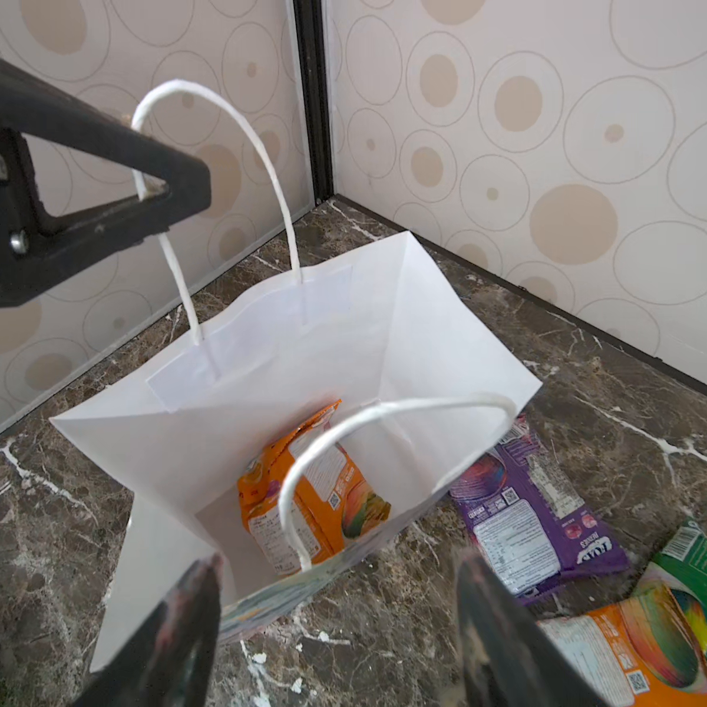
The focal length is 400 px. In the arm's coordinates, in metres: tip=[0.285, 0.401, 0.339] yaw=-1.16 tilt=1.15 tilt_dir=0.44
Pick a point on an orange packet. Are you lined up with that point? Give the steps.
Orange packet: at (339, 509)
Where the gripper would land, going straight down: (359, 661)
Offset right in the picture ≈ -0.013 m
Offset up in the picture ≈ 0.104 m
Picture right, in the arm's axes = (cos(yaw), sin(yaw)) = (cos(-1.16), sin(-1.16)) = (0.399, -0.917)
Picture up, in the arm's axes = (-sin(yaw), cos(yaw)) = (0.917, 0.399)
Move = offset right * picture right + offset up * picture up = -0.013 * (0.399, -0.917) + 0.104 * (0.917, 0.399) = (0.090, 0.053) m
Target = tip + move = (0.285, 0.401) + (0.090, 0.053) = (0.375, 0.454) m
Length of the move = sqrt(0.090^2 + 0.053^2) = 0.104 m
Lined up (within 0.02 m)? 0.104 >= 0.02, so no
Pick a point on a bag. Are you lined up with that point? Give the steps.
Bag: at (359, 330)
Where the gripper would land, going straight down: (359, 661)
Offset right in the picture ≈ 0.011 m
Offset up in the picture ≈ 0.169 m
Picture right, in the arm's axes = (cos(yaw), sin(yaw)) = (cos(-1.16), sin(-1.16)) = (0.399, -0.917)
Picture up, in the arm's axes = (-sin(yaw), cos(yaw)) = (0.917, 0.399)
Move = offset right * picture right + offset up * picture up = 0.011 * (0.399, -0.917) + 0.169 * (0.917, 0.399) = (0.159, 0.057) m
Target = tip + move = (0.285, 0.401) + (0.159, 0.057) = (0.444, 0.458) m
Length of the move = sqrt(0.159^2 + 0.057^2) = 0.169 m
Lined up (within 0.02 m)? 0.169 >= 0.02, so no
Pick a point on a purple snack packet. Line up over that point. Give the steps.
Purple snack packet: at (544, 541)
Where the gripper would land, going straight down: (359, 661)
Offset right in the picture ≈ 0.173 m
Offset up in the picture ≈ 0.079 m
Picture right, in the arm's axes = (cos(yaw), sin(yaw)) = (cos(-1.16), sin(-1.16)) = (0.399, -0.917)
Picture up, in the arm's axes = (-sin(yaw), cos(yaw)) = (0.917, 0.399)
Move = offset right * picture right + offset up * picture up = 0.173 * (0.399, -0.917) + 0.079 * (0.917, 0.399) = (0.141, -0.127) m
Target = tip + move = (0.285, 0.401) + (0.141, -0.127) = (0.426, 0.274) m
Length of the move = sqrt(0.141^2 + (-0.127)^2) = 0.190 m
Lined up to begin with (within 0.02 m)? 0.190 >= 0.02, so no
